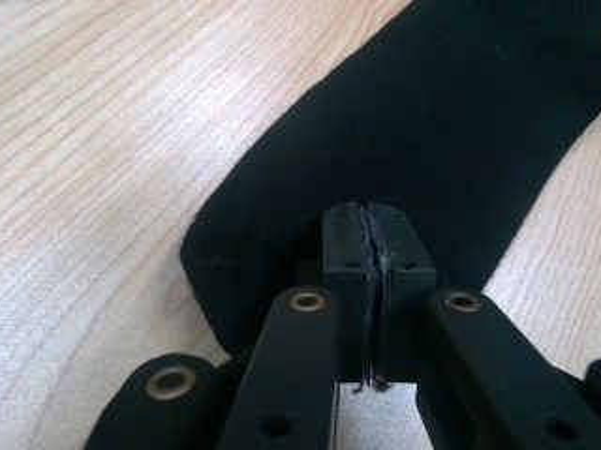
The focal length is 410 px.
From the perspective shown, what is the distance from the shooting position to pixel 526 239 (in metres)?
0.123

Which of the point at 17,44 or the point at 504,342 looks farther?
the point at 17,44

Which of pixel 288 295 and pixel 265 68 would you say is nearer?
pixel 288 295

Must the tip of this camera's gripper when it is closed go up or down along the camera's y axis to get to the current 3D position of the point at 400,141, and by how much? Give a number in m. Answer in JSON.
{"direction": "up", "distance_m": 0.034}

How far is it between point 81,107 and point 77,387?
0.076 meters

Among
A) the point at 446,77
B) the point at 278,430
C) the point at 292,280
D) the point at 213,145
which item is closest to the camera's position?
the point at 278,430

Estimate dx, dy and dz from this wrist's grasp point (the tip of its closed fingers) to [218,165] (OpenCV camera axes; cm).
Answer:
(-3.9, -2.4, 0.5)

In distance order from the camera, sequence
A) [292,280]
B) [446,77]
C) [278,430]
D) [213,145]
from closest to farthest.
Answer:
[278,430], [292,280], [213,145], [446,77]

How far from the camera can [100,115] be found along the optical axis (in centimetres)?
11.9

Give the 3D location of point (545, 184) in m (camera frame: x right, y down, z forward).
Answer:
(0.083, -0.014, 0.133)

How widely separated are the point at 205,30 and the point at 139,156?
0.174ft

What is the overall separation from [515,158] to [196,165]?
0.342 ft

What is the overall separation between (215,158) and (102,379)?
0.063 meters

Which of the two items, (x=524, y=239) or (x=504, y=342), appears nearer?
(x=504, y=342)

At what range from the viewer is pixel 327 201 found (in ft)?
0.343

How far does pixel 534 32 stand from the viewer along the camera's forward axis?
15.6 centimetres

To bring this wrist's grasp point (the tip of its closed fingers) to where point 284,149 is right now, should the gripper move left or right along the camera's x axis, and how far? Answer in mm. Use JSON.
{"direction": "left", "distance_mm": 21}

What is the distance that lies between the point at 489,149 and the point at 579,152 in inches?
1.51

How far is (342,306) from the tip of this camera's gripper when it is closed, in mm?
38

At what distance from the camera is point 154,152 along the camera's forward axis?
0.384 feet

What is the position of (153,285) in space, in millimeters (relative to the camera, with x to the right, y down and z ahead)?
(-36, 15, 102)

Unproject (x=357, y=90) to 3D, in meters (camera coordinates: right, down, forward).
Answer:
(0.019, -0.045, 0.135)

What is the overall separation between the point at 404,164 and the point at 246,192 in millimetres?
51

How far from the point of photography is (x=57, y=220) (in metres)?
0.105

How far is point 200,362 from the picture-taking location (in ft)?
0.196

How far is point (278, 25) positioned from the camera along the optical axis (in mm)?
144

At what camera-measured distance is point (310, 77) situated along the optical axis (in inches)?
5.39
